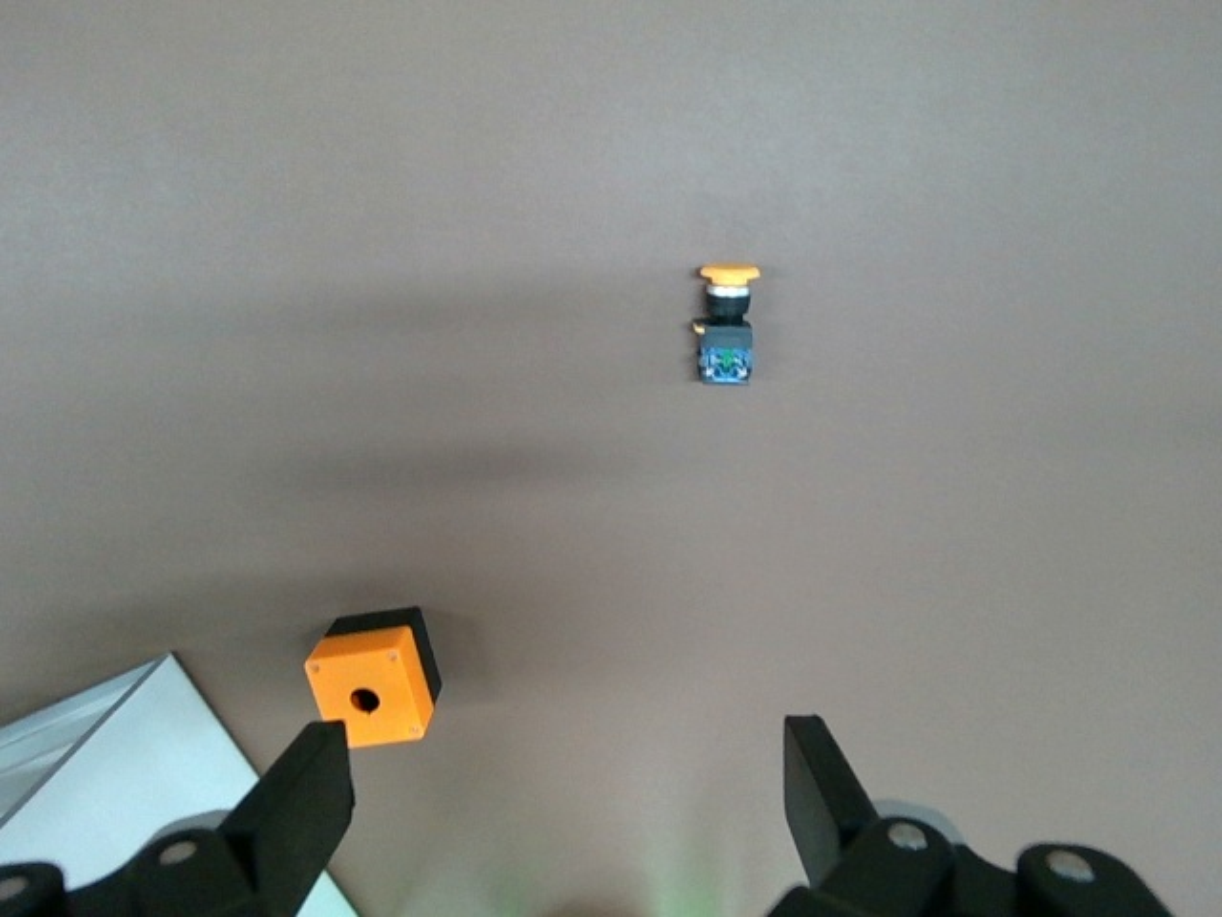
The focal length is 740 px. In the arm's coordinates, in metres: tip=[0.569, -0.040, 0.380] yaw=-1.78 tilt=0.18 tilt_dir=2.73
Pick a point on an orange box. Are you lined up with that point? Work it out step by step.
Orange box: pixel (375, 679)
Where the gripper would land: (613, 390)
Gap right in the picture ≈ -0.173 m
Gap up in the picture ≈ -0.197 m
Picture right, in the arm's axes = (cos(yaw), sin(yaw)) = (cos(-1.78), sin(-1.78)) = (-0.208, -0.978)
Picture up, in the arm's axes = (-sin(yaw), cos(yaw)) = (0.978, -0.208)
Move = gap right × picture right + gap up × picture up = -0.173 × (-0.208, -0.978) + (-0.197) × (0.978, -0.208) = (-0.157, 0.210) m
Target = tip + move = (0.569, -0.040) + (-0.157, 0.210) = (0.412, 0.170) m
Distance to move = √((-0.157)² + 0.210²) = 0.262 m
Lined up (within 0.02 m)? 0.262 ≥ 0.02, so no
